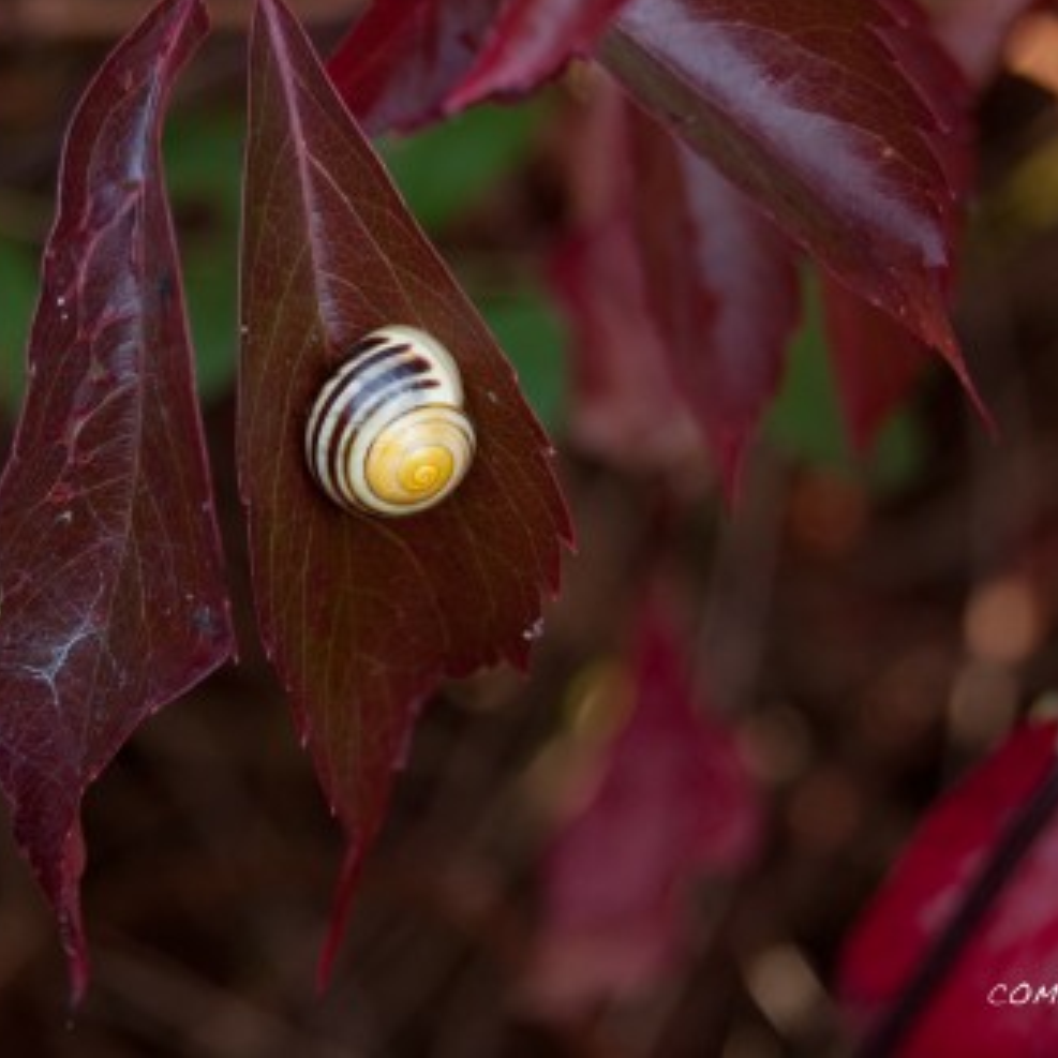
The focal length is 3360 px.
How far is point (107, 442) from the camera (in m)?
0.36
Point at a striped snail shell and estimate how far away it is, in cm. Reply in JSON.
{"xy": [390, 426], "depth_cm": 34.6}
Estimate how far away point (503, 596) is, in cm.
37.0
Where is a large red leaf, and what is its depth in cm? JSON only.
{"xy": [91, 483], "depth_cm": 35.8}
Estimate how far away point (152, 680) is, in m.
0.36
